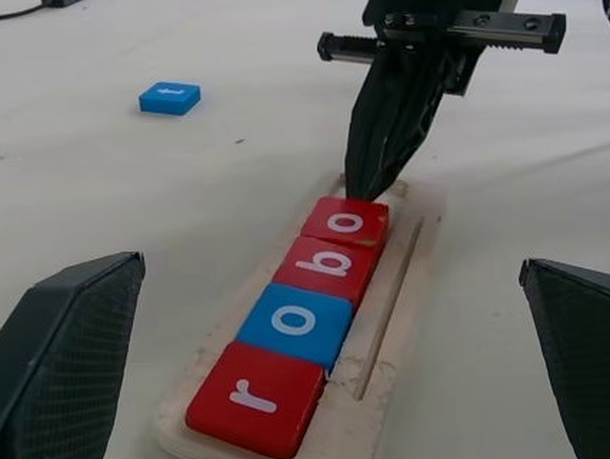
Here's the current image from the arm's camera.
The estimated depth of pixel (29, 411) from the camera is 60 millimeters.
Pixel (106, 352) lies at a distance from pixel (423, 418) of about 114 millimeters.
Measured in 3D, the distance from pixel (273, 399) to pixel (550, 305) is 79 millimeters.
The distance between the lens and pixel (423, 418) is 168 millimeters.
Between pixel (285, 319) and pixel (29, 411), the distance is 117 millimeters.
